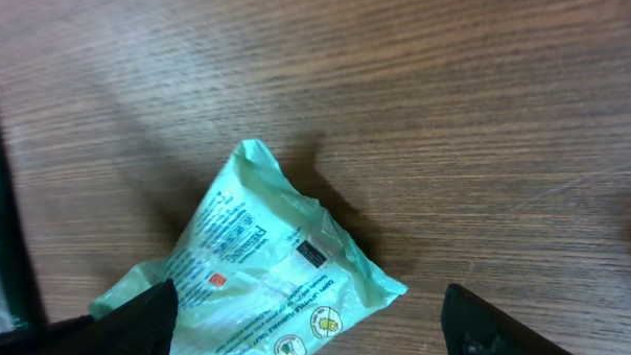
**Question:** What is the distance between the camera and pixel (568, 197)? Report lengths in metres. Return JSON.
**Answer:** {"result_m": 0.115}

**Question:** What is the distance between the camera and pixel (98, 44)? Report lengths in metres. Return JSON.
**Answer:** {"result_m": 0.156}

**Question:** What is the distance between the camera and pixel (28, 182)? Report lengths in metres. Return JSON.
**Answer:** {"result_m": 0.188}

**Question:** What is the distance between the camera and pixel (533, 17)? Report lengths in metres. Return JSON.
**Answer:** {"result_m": 0.107}

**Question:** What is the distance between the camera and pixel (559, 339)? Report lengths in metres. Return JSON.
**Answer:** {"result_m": 0.125}

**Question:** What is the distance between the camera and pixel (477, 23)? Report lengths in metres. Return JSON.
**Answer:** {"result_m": 0.112}

